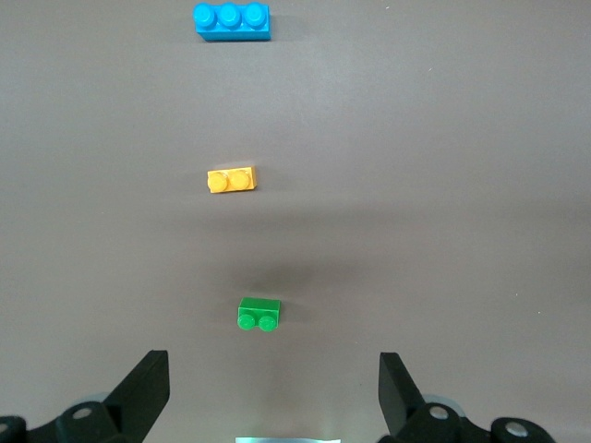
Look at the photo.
The distance from the camera to point [228, 203] is 21.7in.
Measured from the camera, point [558, 45] is 19.3in away.
Seen from the camera, point [207, 312] lies at a depth of 23.6in.
A string stretched from point [190, 189] to point [207, 312] would measure 8.2in.
The range from the camera to point [534, 81] is 19.7in.
